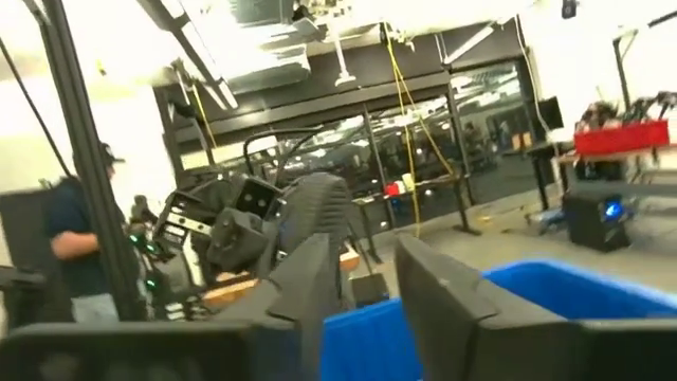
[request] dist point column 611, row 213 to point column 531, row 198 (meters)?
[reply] 2.3 metres
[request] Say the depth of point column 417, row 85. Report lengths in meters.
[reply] 5.4 metres
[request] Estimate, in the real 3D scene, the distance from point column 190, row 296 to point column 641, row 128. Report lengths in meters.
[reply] 3.7 metres
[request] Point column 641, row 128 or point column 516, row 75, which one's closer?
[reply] Point column 641, row 128
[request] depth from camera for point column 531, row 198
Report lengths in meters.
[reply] 5.3 metres
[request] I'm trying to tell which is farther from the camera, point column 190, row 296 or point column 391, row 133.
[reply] Point column 391, row 133
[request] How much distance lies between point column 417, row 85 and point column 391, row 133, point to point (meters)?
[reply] 0.9 metres
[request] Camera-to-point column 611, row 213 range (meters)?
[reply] 3.0 metres
